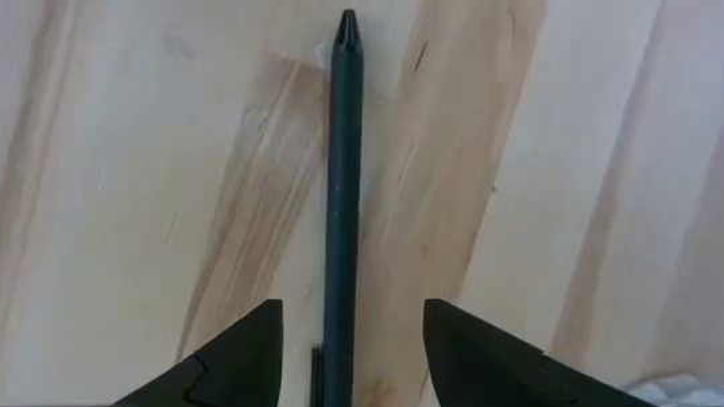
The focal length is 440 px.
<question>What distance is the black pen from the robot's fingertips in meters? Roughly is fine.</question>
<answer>0.04 metres</answer>
